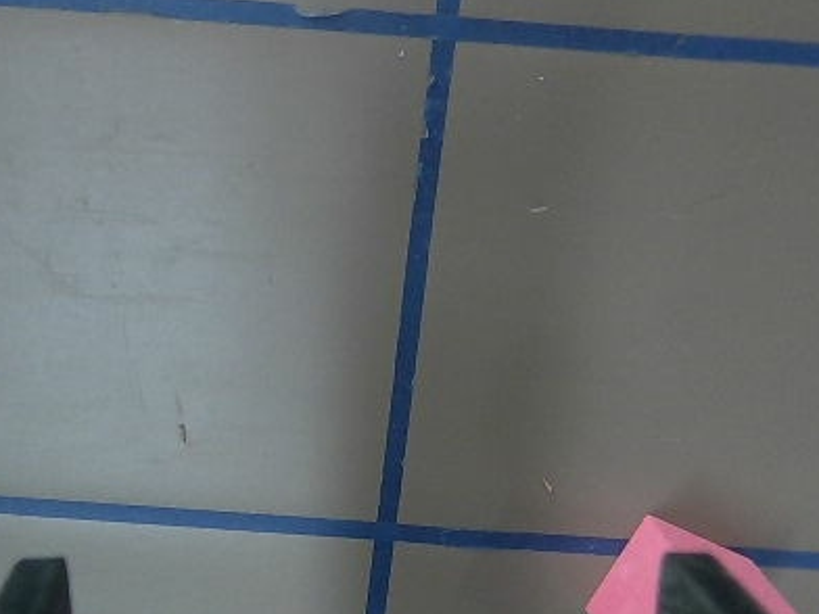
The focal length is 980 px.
**Question:** Relative to the gripper's current aim, how far over and up or down is the pink cube?
[A] 14 cm right; 15 cm down
[B] 14 cm left; 15 cm up
[C] 14 cm left; 15 cm down
[D] 14 cm right; 15 cm up
**Answer:** A

**Question:** Tell me how much farther the gripper must advance to line up with the pink cube.
[A] 17 cm
[B] 28 cm
**Answer:** B

